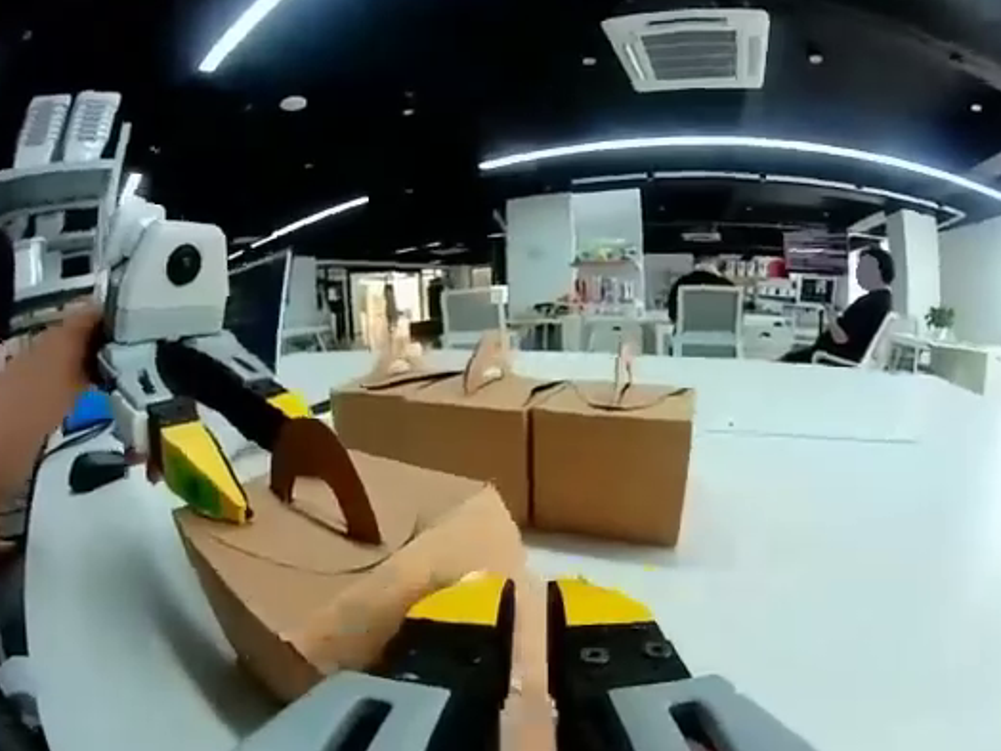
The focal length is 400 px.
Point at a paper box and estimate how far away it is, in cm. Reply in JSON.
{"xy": [612, 440], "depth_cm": 22.5}
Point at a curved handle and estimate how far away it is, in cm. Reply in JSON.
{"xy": [306, 450], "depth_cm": 12.8}
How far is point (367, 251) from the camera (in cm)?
470.8
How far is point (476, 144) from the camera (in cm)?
334.7
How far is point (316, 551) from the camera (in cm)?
10.2
